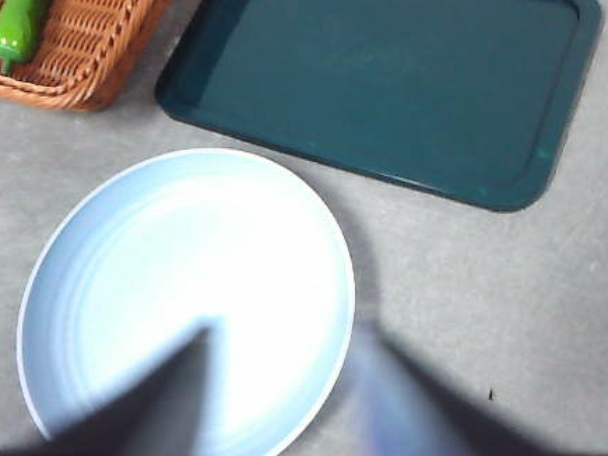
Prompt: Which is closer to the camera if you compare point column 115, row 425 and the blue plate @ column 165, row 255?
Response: point column 115, row 425

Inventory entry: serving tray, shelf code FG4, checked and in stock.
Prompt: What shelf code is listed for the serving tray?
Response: The shelf code listed for the serving tray is FG4.

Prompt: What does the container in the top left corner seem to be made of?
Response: It seems to be made of woven wicker.

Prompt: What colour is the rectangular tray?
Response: The tray is dark green.

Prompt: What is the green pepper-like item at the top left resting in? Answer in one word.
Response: Basket

